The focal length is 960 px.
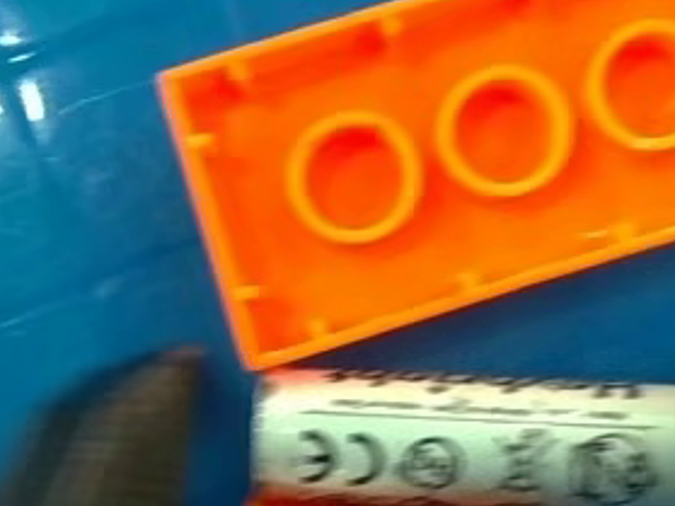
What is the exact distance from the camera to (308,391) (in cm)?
10.1

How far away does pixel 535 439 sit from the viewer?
98mm

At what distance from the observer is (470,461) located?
0.098 metres

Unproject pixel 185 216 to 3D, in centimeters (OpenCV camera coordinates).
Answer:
(-1.7, -0.4, 10.9)

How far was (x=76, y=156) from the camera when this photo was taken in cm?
11.1

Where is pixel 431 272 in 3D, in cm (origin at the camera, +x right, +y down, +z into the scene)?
(1.0, 0.2, 10.2)

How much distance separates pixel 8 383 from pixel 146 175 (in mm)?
29

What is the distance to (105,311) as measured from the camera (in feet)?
0.358

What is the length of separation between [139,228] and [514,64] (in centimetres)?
4.5

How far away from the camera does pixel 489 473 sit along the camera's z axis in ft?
0.323

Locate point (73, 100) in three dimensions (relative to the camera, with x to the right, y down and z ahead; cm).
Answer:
(-3.1, -1.8, 11.1)

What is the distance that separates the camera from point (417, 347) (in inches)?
4.26

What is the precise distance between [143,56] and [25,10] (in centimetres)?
1.5

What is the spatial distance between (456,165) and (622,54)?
2.1 centimetres

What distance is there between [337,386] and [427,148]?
0.027m

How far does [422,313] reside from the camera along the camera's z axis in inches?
3.92

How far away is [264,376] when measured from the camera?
0.342ft
